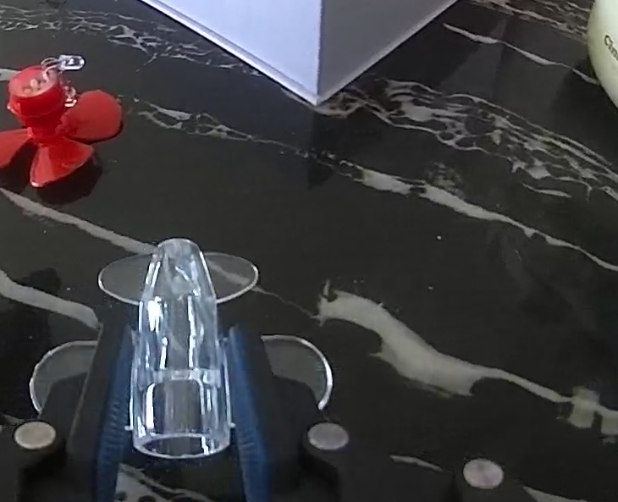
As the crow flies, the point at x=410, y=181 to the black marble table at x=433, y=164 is 12 millimeters.
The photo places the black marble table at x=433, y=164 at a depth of 178 millimeters.
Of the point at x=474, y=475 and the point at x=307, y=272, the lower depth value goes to the point at x=474, y=475.
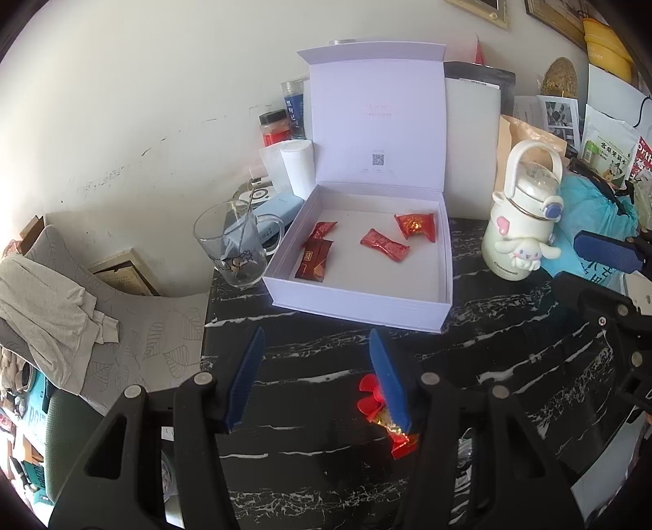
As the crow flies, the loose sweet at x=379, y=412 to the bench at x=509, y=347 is 185 millimeters.
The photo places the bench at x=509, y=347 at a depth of 228 millimeters.
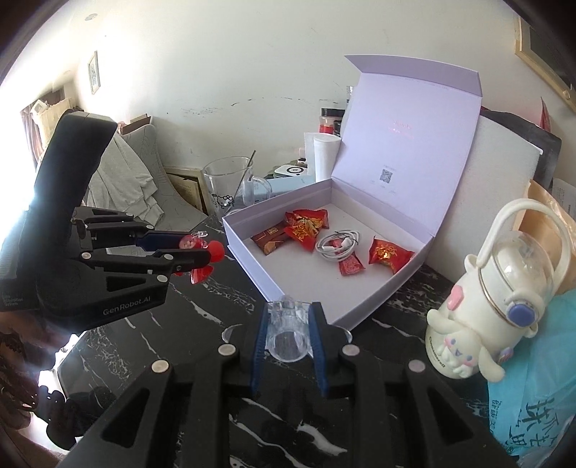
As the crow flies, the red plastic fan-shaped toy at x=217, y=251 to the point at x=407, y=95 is 344 millimeters.
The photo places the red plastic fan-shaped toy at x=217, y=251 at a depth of 196 millimeters.
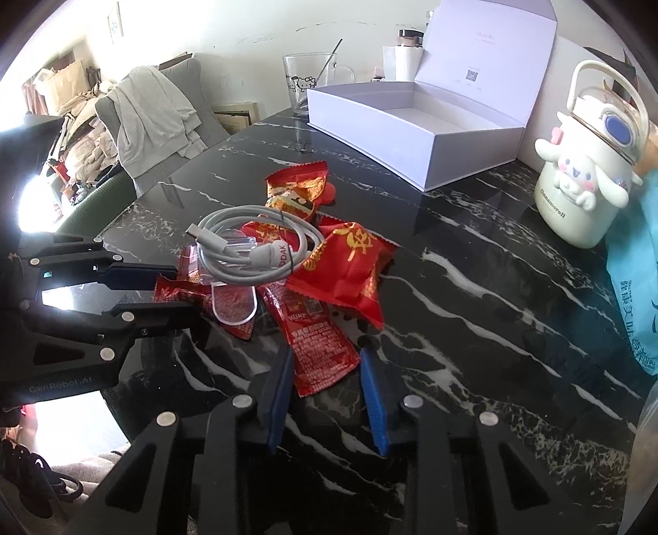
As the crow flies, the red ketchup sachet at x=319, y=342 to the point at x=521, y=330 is 130 millimeters.
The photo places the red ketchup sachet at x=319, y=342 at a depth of 127 millimeters.
